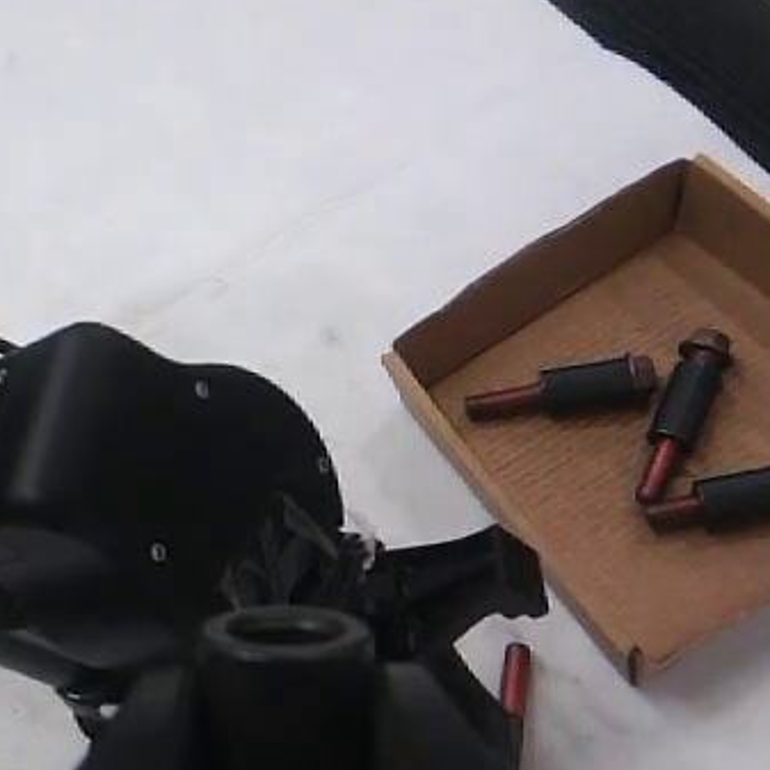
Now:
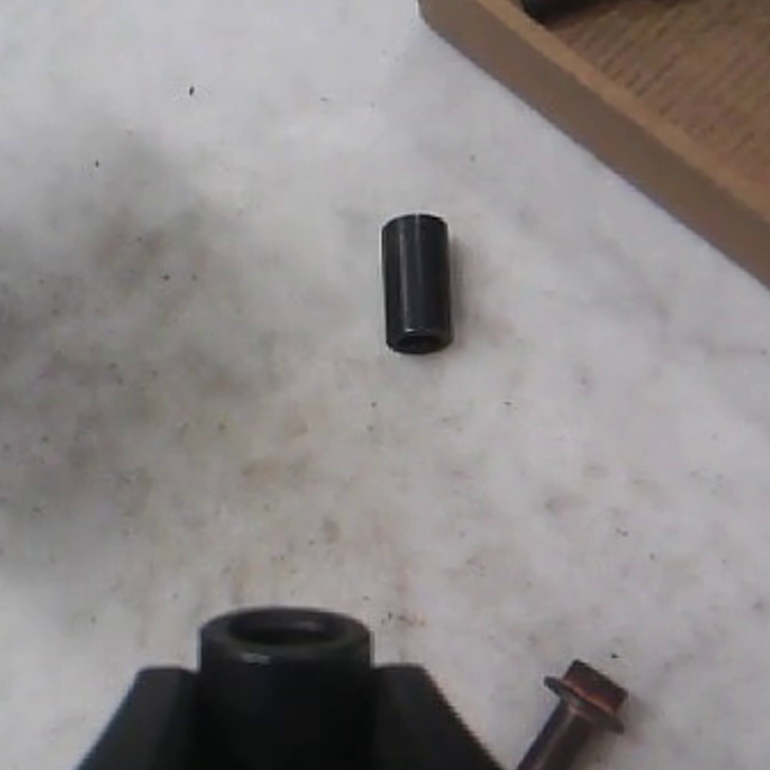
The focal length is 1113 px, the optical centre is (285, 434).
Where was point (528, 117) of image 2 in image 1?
[457, 483]
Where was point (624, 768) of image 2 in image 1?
out of view
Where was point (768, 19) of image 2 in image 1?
[626, 452]
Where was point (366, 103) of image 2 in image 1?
[353, 449]
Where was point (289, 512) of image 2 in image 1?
hidden
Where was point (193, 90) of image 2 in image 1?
hidden
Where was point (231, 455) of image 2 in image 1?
hidden
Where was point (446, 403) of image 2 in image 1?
hidden
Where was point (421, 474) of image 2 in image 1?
hidden
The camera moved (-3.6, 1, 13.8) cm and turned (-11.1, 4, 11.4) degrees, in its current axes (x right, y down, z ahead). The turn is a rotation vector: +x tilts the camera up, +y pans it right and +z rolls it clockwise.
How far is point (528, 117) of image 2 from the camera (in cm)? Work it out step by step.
In image 1: (457, 483)
Lens distortion: small
Without the rotation = (457, 483) rotated by (11.1, -4, -11.4) degrees = (365, 240)
Parallax in x = 365 - 528 = -163 px
Pixels from centre = 365 - 285 = 80 px
Depth = (focal length × move right - pixels from centre × move ahead) / parallax = (1113 × (-3.6) - 80 × 13.8) / (-163) = (-4006.8 - 1104) / (-163) = -5110.8 / (-163) = 31.4 cm
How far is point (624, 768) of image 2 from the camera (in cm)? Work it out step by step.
In image 1: out of view, so can't triangulate
Estimated depth ≈ 26.6 cm
